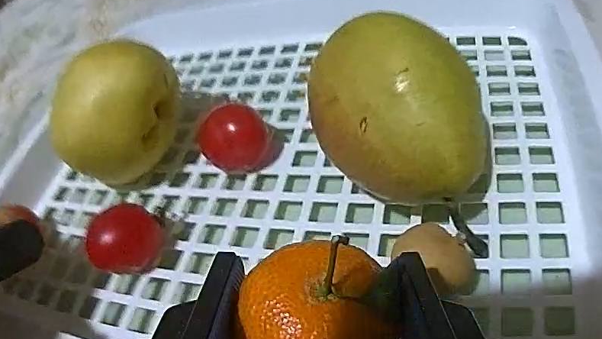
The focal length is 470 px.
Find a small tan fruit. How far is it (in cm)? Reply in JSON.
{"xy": [449, 263], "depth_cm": 14.4}
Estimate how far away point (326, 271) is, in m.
0.10
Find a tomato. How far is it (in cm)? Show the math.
Position in the image: (233, 135)
Endpoints: (211, 110), (258, 167)
Apparent size = sqrt((258 - 211)^2 + (167 - 110)^2) = 74 px
True size: about 3.5 cm
Depth = focal length * true size / apparent size = 470 * 3.5 / 74 = 22.2 cm
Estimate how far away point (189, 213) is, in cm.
21.1
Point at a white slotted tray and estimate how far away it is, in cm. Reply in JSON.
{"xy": [564, 211], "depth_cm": 16.6}
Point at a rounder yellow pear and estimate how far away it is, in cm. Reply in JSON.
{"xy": [114, 111], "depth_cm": 19.6}
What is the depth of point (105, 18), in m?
0.38
